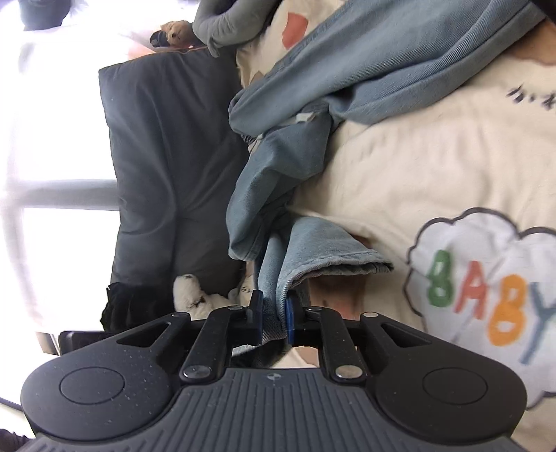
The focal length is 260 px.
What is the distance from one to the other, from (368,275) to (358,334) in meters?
0.18

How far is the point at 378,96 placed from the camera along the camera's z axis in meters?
0.20

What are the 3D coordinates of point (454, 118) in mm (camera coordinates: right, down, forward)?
(140, -93, 151)

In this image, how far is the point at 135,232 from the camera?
65.2 centimetres

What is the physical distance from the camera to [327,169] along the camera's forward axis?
13.05 inches

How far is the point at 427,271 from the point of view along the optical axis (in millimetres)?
180

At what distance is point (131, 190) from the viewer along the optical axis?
24.16 inches

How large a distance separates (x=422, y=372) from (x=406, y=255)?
174mm

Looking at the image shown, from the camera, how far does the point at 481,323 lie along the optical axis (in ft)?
0.41

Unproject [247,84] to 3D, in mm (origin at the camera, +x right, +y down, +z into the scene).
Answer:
(-61, -341, 506)

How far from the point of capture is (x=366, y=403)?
0.04m

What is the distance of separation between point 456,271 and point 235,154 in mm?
556

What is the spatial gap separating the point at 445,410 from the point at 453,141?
192 mm

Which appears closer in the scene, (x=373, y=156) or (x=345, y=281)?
(x=373, y=156)

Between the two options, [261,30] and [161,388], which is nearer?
[161,388]

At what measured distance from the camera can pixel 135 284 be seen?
2.275ft

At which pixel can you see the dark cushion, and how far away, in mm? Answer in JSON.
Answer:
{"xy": [166, 167], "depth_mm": 592}

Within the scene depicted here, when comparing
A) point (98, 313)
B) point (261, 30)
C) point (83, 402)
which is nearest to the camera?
point (83, 402)
